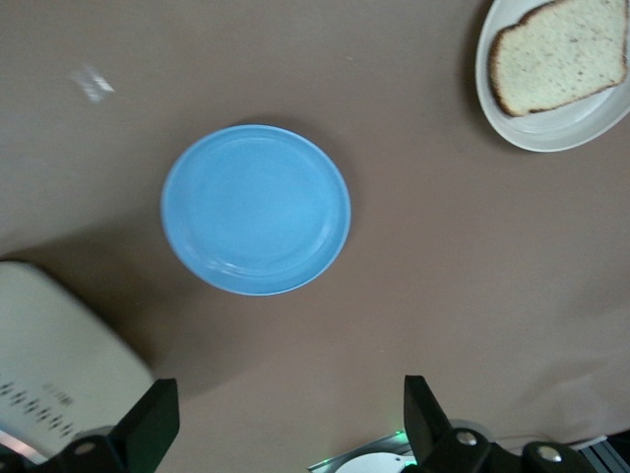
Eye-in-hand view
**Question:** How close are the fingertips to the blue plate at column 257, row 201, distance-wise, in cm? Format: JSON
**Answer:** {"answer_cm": 28.3}

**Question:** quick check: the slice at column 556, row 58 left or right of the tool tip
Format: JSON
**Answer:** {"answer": "right"}

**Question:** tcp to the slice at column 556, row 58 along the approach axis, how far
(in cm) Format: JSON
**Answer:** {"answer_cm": 23.4}

